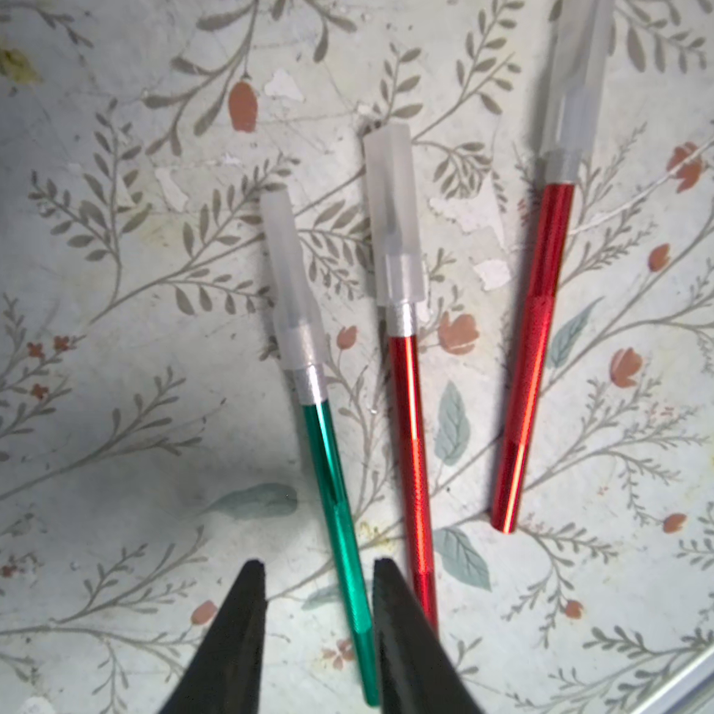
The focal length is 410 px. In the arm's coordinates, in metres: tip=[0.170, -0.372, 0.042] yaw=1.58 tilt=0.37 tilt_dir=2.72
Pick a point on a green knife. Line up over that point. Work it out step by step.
Green knife: pixel (329, 476)
Going straight down, the gripper lands at: (301, 518)
Error right in the image ≈ 0.006 m
Error up in the image ≈ 0.015 m
Image right, in the arm's axes = (cos(yaw), sin(yaw)) = (cos(1.58), sin(1.58)) = (-0.009, 1.000)
Image up, in the arm's axes = (-sin(yaw), cos(yaw)) = (-1.000, -0.009)
Move = error right × image right + error up × image up = 0.006 × (-0.009, 1.000) + 0.015 × (-1.000, -0.009) = (-0.015, 0.006) m
Target = tip + move = (0.170, -0.372) + (-0.015, 0.006) = (0.155, -0.366) m
Length of the move = √((-0.015)² + 0.006²) = 0.016 m
Lined up already (within 0.02 m)? 0.016 < 0.02, so yes
